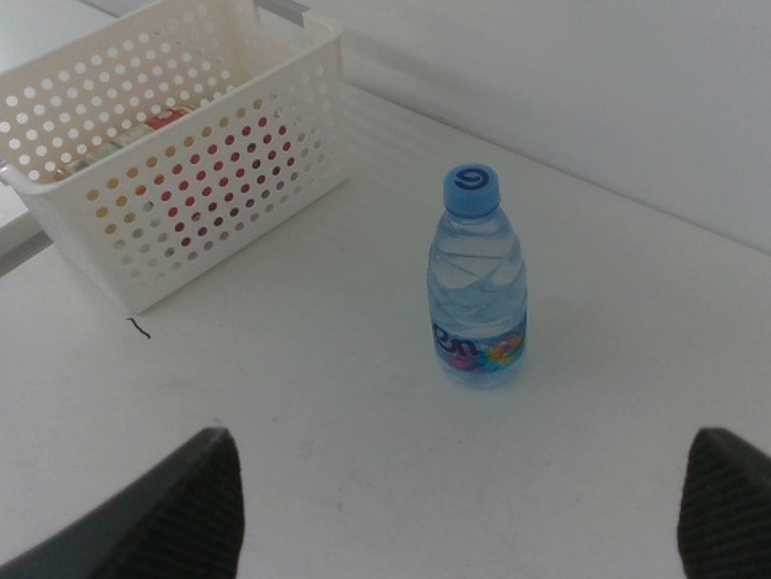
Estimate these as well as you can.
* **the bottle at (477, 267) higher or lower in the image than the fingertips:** higher
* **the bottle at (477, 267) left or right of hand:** right
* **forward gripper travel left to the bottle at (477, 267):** 11.7 in
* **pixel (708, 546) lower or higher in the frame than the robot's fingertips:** lower
